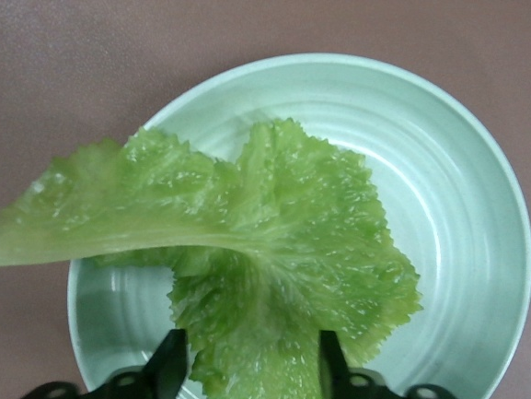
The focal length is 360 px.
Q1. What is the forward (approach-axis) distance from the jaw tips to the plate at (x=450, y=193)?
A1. 0.6 centimeters.

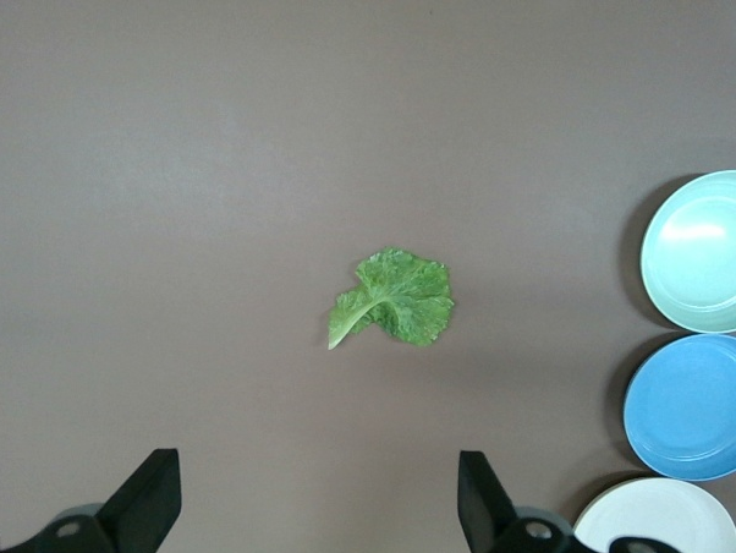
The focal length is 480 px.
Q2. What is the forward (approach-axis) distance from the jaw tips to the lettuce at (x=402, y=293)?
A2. 43.0 centimeters.

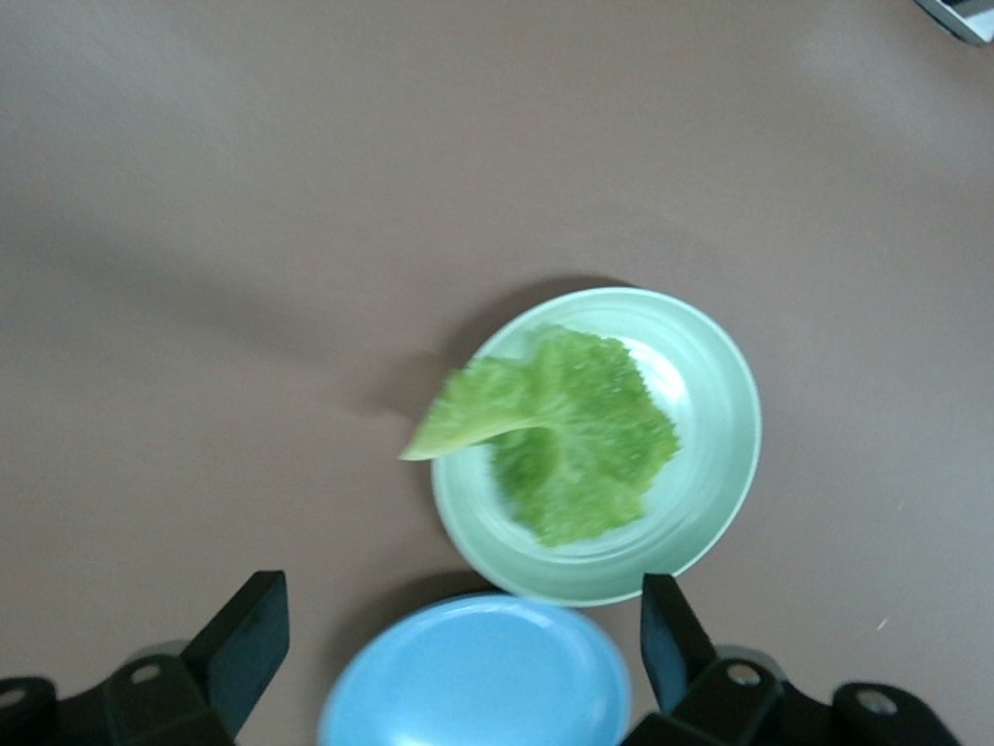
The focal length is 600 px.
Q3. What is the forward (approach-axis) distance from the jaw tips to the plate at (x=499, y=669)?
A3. 22.2 centimeters.

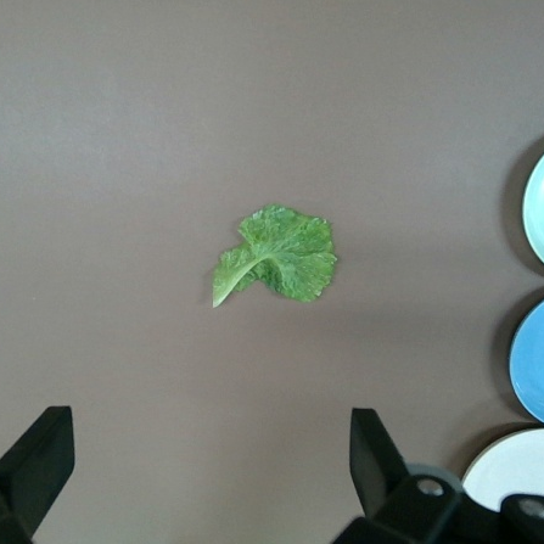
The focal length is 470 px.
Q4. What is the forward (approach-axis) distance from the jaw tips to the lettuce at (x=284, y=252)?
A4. 42.9 centimeters.

